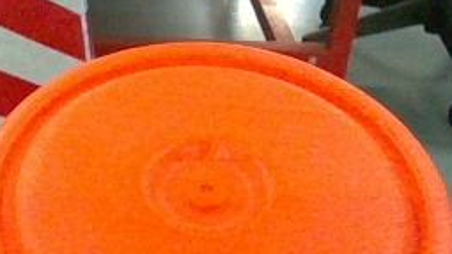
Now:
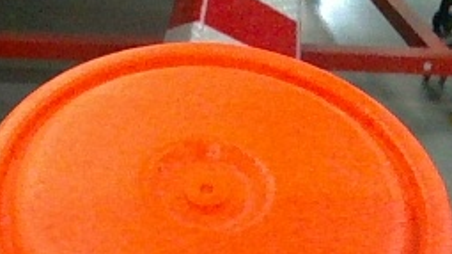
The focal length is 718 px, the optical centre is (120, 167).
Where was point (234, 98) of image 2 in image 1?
moved
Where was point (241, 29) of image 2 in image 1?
[22, 23]
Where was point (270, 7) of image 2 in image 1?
[49, 1]
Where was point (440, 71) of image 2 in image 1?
hidden
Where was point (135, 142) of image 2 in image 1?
moved
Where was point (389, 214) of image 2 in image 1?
on the gripper
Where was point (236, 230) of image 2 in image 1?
moved
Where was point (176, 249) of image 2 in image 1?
moved
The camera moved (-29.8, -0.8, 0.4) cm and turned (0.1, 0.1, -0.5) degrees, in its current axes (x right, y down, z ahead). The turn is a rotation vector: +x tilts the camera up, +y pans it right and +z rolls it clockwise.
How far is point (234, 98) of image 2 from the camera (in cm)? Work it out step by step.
Same point in image 1: it moved, so can't triangulate
Depth by eye ≈ 7.5 cm
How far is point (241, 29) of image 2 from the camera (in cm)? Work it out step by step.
Same point in image 1: (22, 23)
Lens distortion: small
Corrected for the turn = (22, 23) rotated by (-0.1, -0.1, 0.5) degrees = (22, 23)
Parallax in x = 22 - 241 = -219 px
Pixels from centre = 22 - 120 = -98 px
Depth = (focal length × move right - pixels from centre × move ahead) / parallax = (718 × (-29.8) - (-98) × 0.4) / (-219) = (-21396.4 - (-39.2)) / (-219) = -21357.2 / (-219) = 97.5 cm
